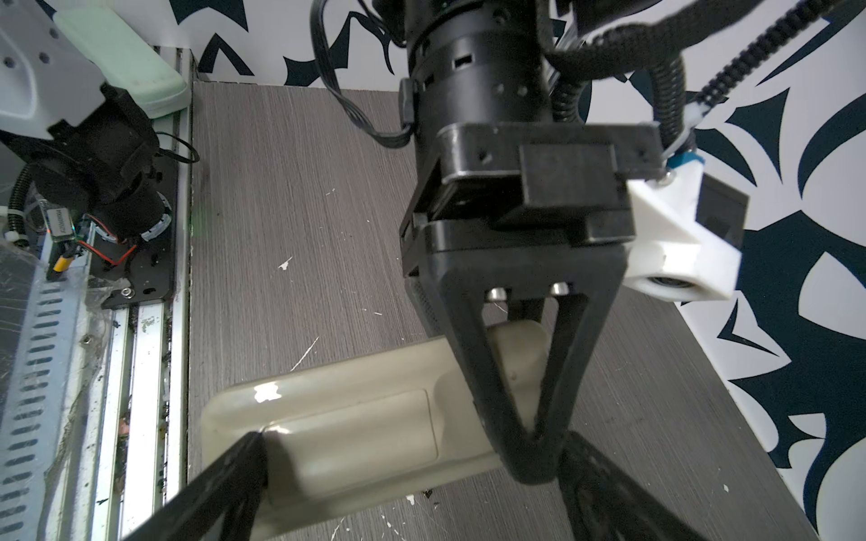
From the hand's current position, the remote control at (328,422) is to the left.
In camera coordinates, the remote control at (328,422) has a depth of 3.8 in.
